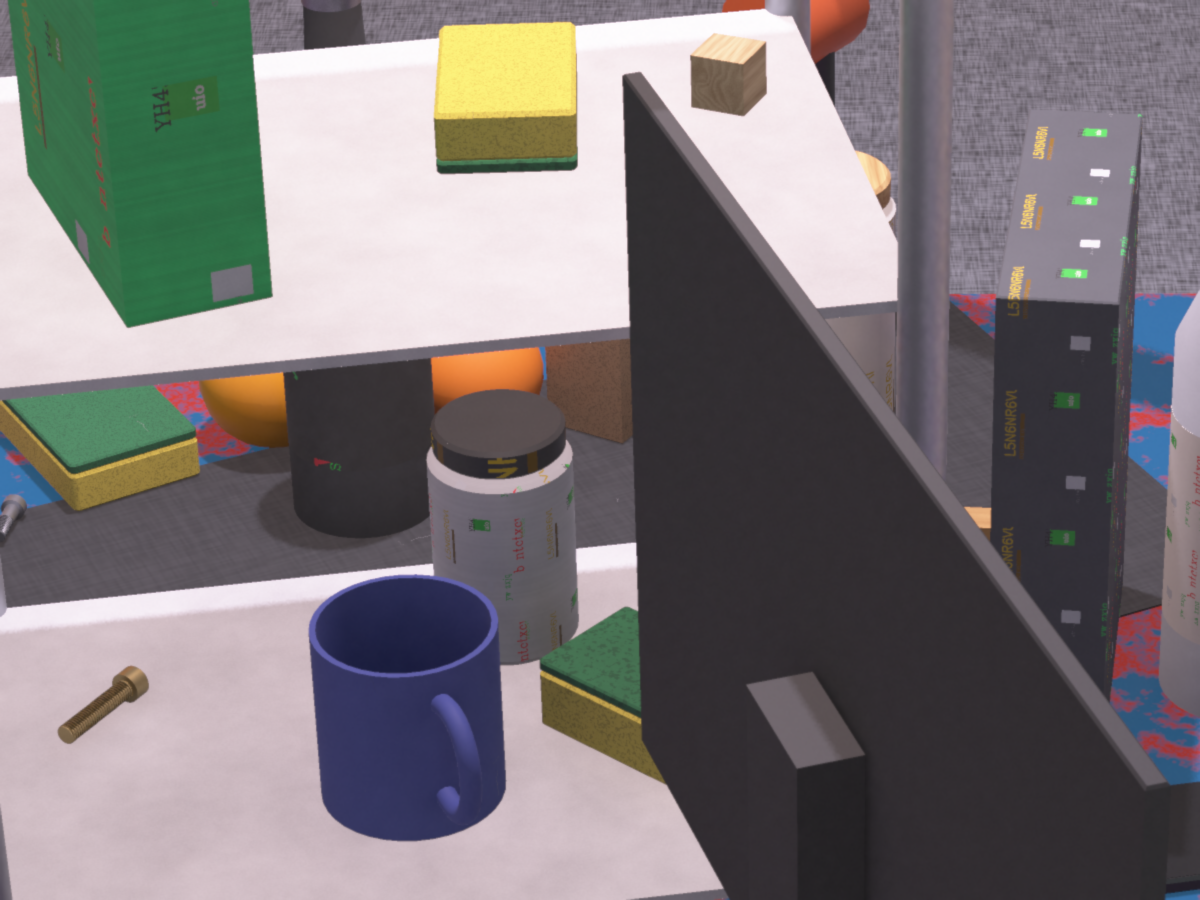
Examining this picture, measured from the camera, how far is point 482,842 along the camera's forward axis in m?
1.819

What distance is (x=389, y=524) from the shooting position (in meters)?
2.059

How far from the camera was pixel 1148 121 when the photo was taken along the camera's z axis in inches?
161.62

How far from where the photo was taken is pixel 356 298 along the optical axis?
5.454 feet

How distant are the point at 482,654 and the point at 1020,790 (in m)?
0.581

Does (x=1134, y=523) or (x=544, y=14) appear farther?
(x=544, y=14)

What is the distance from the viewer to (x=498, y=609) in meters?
1.921

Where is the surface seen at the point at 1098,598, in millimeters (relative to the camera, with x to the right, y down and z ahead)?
(222, 66, 1787)

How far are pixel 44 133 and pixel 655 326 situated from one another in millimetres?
307

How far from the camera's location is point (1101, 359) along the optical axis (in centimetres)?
172.6

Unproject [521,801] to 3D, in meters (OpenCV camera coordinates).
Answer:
(-0.036, 0.162, 1.846)

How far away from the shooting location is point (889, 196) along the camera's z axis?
2071 millimetres

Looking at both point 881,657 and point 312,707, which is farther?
point 312,707

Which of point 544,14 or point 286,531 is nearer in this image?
point 286,531

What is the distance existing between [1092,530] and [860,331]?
1.115ft

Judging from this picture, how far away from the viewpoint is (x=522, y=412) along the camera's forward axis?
6.278ft

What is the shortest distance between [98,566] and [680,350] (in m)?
0.584
